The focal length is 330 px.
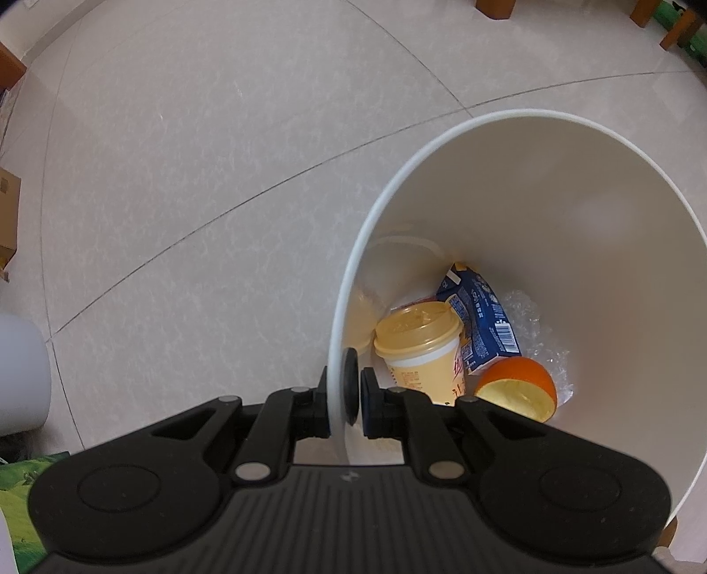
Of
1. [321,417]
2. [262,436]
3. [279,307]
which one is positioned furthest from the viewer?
[279,307]

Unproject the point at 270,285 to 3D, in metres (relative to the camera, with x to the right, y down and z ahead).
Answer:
(-0.075, -0.014, 0.323)

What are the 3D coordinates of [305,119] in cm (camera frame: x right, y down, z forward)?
(-4.8, -21.5, 35.3)

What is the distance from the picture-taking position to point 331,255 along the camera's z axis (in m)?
0.323

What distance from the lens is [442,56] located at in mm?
365

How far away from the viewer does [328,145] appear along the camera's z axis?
1.131ft

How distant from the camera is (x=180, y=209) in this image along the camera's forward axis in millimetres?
346

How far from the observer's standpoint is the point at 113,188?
36.5 cm

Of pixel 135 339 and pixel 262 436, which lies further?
pixel 135 339

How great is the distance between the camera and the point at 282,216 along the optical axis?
1.091 feet

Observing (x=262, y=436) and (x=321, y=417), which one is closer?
(x=262, y=436)

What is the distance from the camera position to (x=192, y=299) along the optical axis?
327 millimetres

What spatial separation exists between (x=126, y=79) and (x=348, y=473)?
709 mm

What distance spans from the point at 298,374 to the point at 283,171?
219mm

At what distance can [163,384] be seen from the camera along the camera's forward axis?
0.315 m

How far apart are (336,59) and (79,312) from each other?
49.6 cm

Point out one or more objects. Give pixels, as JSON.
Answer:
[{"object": "white trash bin", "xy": [530, 212]}, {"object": "yellow lidded cup", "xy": [420, 348]}, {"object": "white container", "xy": [19, 375]}, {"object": "orange half peel", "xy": [517, 389]}, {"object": "blue carton", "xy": [479, 331]}]

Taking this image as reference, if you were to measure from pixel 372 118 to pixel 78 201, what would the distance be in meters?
0.456
